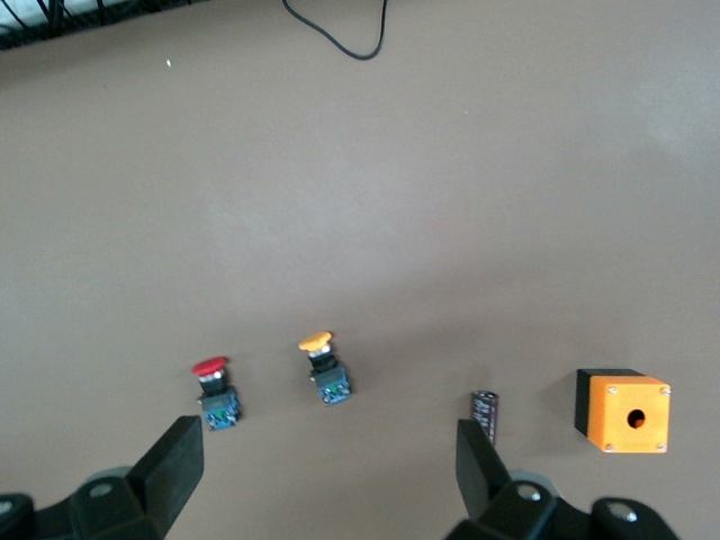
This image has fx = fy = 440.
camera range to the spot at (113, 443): 52.9 cm
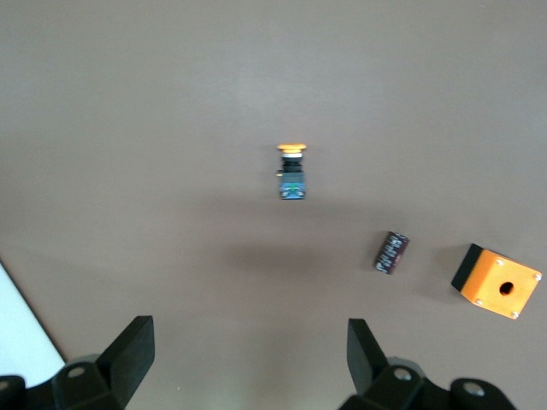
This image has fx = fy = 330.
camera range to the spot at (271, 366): 57.1 cm
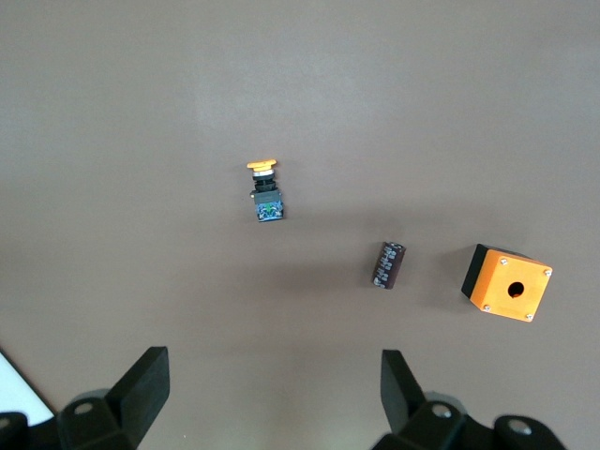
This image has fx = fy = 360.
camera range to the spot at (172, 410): 58.4 cm
